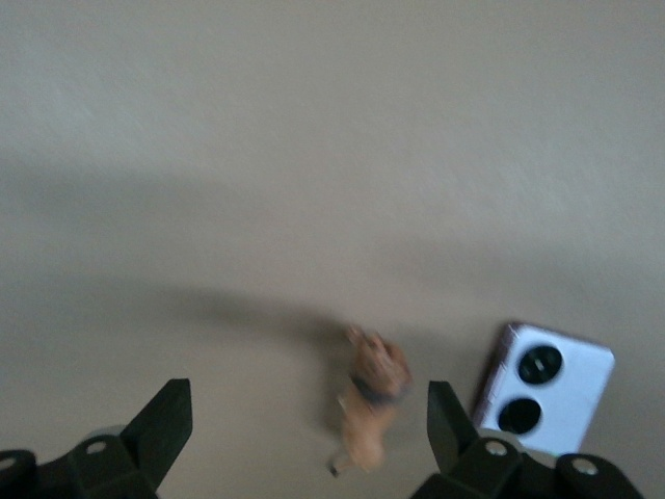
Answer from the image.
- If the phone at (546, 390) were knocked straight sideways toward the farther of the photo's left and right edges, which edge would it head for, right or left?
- Left.
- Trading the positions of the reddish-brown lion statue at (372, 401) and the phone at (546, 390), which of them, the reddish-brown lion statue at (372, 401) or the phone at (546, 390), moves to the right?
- The reddish-brown lion statue.
